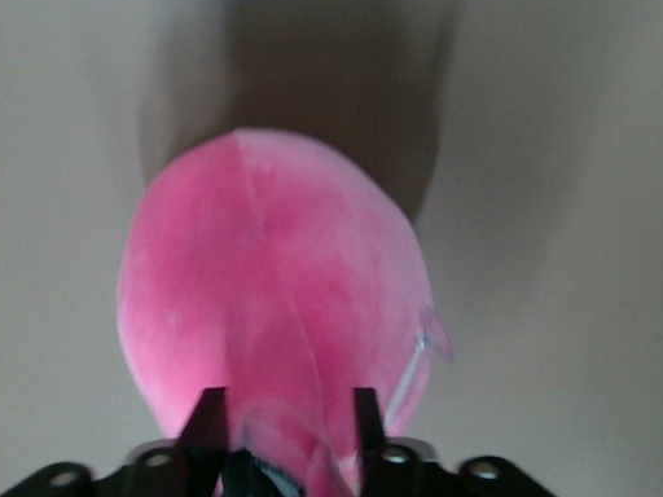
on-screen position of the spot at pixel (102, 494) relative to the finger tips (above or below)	below
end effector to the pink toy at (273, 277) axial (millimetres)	23
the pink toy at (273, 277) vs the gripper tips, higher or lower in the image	higher
